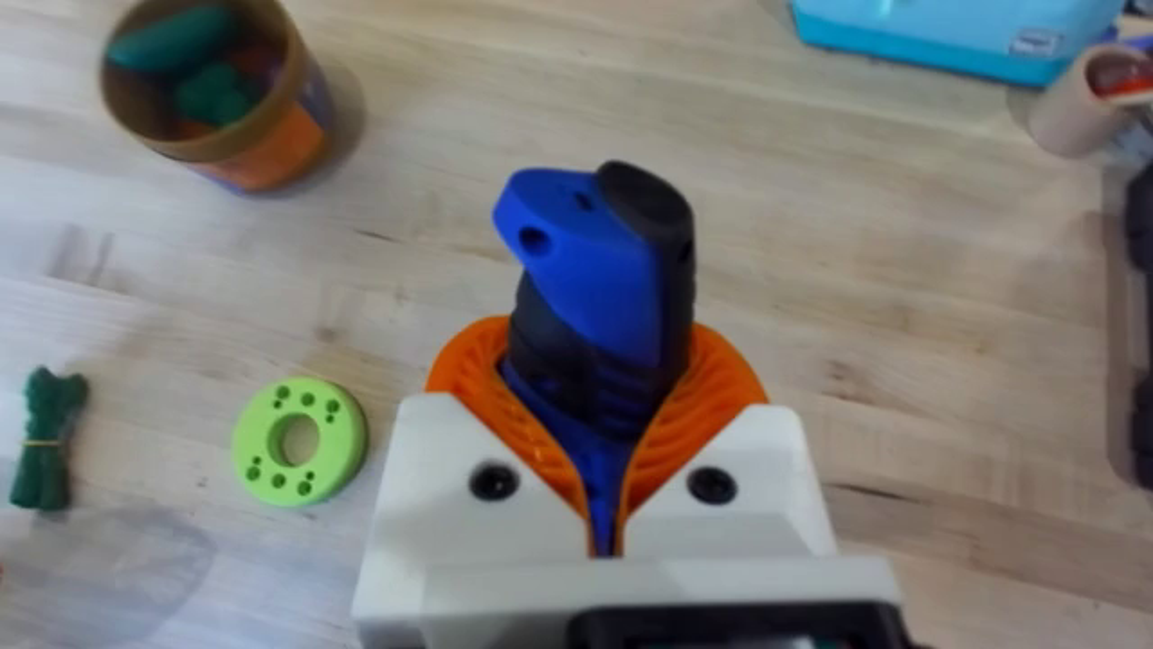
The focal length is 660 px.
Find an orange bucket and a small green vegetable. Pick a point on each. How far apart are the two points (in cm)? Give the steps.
Orange bucket: pixel (271, 146), depth ≈ 48.0 cm
Small green vegetable: pixel (44, 433), depth ≈ 48.0 cm
Offset in the image plane ≈ 26.7 cm
Depth offset = 48.0 − 48.0 = 0.0 cm
Total distance = √(offset in the image plane² + depth offset²) = √(26.7² + 0.0²) = 26.7 cm
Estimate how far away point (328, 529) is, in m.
0.464
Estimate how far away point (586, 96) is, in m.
0.559
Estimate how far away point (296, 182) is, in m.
0.550
